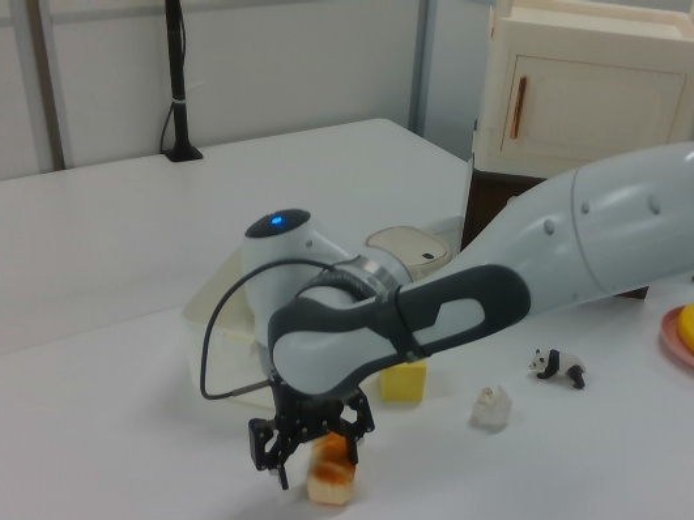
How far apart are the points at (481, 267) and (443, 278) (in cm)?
3.4
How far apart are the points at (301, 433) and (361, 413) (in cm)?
7.8
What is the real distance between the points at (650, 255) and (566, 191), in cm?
8.3
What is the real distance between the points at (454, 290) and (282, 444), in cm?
38.5
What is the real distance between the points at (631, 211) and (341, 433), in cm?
48.3
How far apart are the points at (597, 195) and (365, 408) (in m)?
0.444
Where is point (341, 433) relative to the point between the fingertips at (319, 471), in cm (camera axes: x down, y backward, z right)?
-5.2, 3.7, 3.0
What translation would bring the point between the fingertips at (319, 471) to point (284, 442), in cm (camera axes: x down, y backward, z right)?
-4.3, 4.7, -3.7
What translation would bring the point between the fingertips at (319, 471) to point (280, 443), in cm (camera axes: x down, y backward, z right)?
-4.2, 4.8, -4.1
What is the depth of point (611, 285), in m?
0.632
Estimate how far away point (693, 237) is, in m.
0.583
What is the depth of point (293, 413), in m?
0.889
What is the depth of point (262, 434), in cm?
90.3
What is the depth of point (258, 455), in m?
0.917
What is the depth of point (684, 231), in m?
0.582
